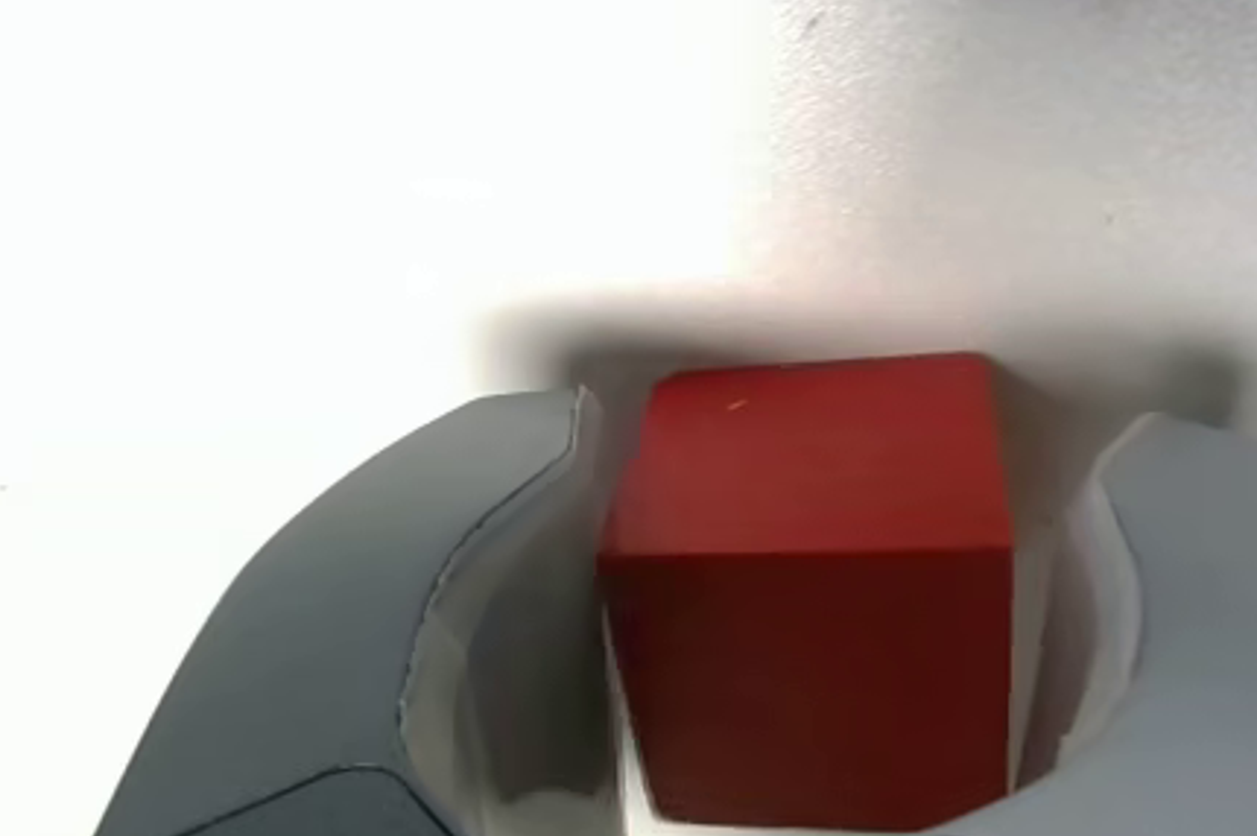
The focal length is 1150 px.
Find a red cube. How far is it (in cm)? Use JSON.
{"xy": [811, 542], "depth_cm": 11.1}
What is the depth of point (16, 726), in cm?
22.3
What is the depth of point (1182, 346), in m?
0.13
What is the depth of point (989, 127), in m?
0.12
